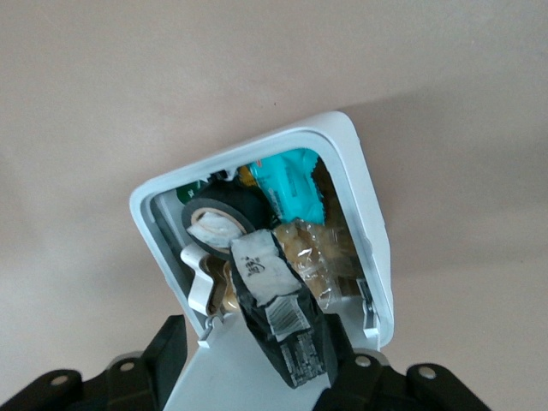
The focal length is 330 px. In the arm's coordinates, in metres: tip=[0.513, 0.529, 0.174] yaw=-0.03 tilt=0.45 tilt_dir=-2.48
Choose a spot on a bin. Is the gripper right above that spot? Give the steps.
Bin: pixel (363, 215)
Where the gripper would land: (264, 310)
Gap right in the image ~ 0.043 m
Gap up in the image ~ 0.040 m
Image right, in the arm's axes = (cos(yaw), sin(yaw)) = (cos(-0.03), sin(-0.03)) = (1.000, -0.030)
Image up, in the arm's axes = (-sin(yaw), cos(yaw)) = (0.030, 1.000)
Move = gap right * image right + gap up * image up = 0.043 * (1.000, -0.030) + 0.040 * (0.030, 1.000) = (0.044, 0.039) m
New position = tip + move = (0.513, 0.529) + (0.044, 0.039) = (0.557, 0.568) m
Length of the move = sqrt(0.044**2 + 0.039**2) = 0.059 m
Lined up (within 0.02 m)? 0.059 >= 0.02, so no
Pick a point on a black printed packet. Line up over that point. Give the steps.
Black printed packet: pixel (286, 330)
Where the gripper would land: (264, 310)
Gap right in the image ~ 0.011 m
Gap up in the image ~ -0.013 m
Image right, in the arm's axes = (cos(yaw), sin(yaw)) = (cos(-0.03), sin(-0.03)) = (1.000, -0.030)
Image up, in the arm's axes = (-sin(yaw), cos(yaw)) = (0.030, 1.000)
Move = gap right * image right + gap up * image up = 0.011 * (1.000, -0.030) + (-0.013) * (0.030, 1.000) = (0.011, -0.013) m
New position = tip + move = (0.513, 0.529) + (0.011, -0.013) = (0.524, 0.516) m
Length of the move = sqrt(0.011**2 + (-0.013)**2) = 0.017 m
Lined up already (within 0.02 m)? 0.017 < 0.02, so yes
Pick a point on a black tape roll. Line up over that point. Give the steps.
Black tape roll: pixel (218, 215)
Where the gripper would land: (264, 310)
Gap right in the image ~ -0.044 m
Gap up in the image ~ 0.034 m
Image right, in the arm's axes = (cos(yaw), sin(yaw)) = (cos(-0.03), sin(-0.03)) = (1.000, -0.030)
Image up, in the arm's axes = (-sin(yaw), cos(yaw)) = (0.030, 1.000)
Move = gap right * image right + gap up * image up = -0.044 * (1.000, -0.030) + 0.034 * (0.030, 1.000) = (-0.043, 0.035) m
New position = tip + move = (0.513, 0.529) + (-0.043, 0.035) = (0.470, 0.564) m
Length of the move = sqrt((-0.043)**2 + 0.035**2) = 0.055 m
Lined up already (within 0.02 m)? 0.055 >= 0.02, so no
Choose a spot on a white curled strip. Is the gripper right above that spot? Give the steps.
White curled strip: pixel (199, 279)
Where the gripper would land: (264, 310)
Gap right in the image ~ -0.065 m
Gap up in the image ~ -0.021 m, after correcting for the viewing angle (in raw pixels, the point is above the landing spot)
Image right, in the arm's axes = (cos(yaw), sin(yaw)) = (cos(-0.03), sin(-0.03)) = (1.000, -0.030)
Image up, in the arm's axes = (-sin(yaw), cos(yaw)) = (0.030, 1.000)
Move = gap right * image right + gap up * image up = -0.065 * (1.000, -0.030) + (-0.021) * (0.030, 1.000) = (-0.066, -0.019) m
New position = tip + move = (0.513, 0.529) + (-0.066, -0.019) = (0.447, 0.510) m
Length of the move = sqrt((-0.066)**2 + (-0.019)**2) = 0.069 m
Lined up (within 0.02 m)? 0.069 >= 0.02, so no
